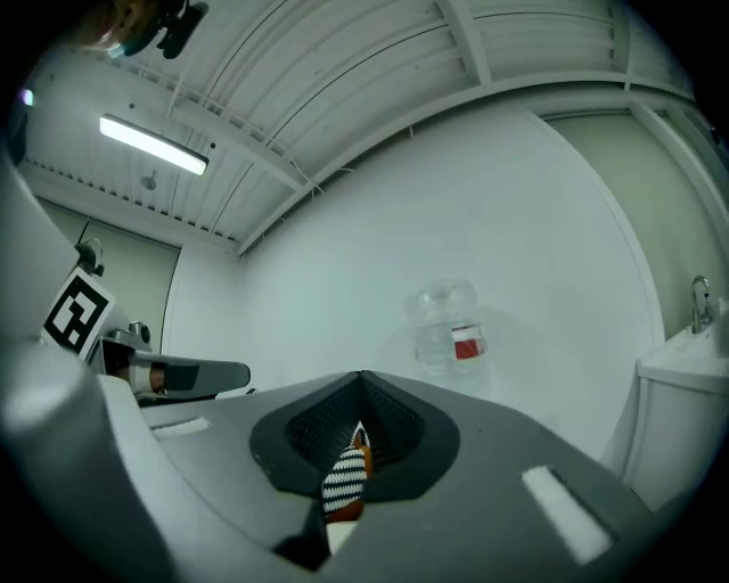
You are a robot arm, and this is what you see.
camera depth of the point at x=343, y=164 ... 142 cm
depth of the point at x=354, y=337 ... 104 cm
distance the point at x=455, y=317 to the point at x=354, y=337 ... 67 cm
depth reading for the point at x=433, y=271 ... 86 cm
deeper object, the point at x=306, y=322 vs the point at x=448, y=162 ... the point at x=306, y=322
